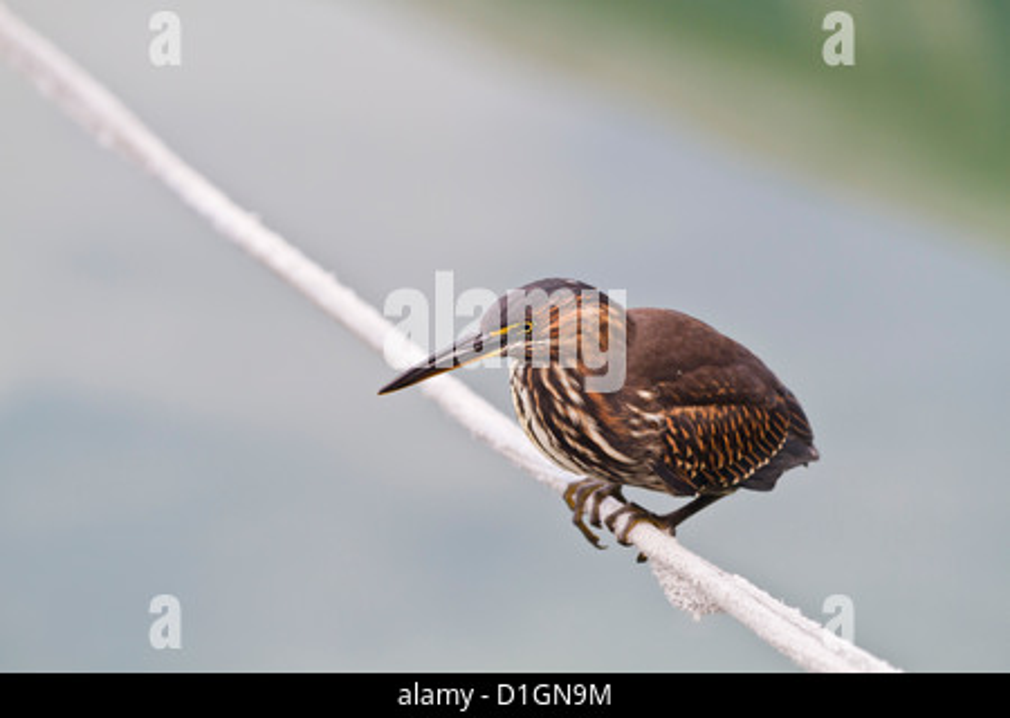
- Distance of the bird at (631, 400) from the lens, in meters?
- 0.945 meters
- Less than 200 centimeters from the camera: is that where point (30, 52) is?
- Yes
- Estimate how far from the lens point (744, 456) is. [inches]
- 39.3 inches
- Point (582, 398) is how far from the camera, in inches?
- 36.9 inches
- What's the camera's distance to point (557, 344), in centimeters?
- 92.3 centimeters
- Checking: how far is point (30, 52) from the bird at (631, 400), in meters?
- 0.460 meters
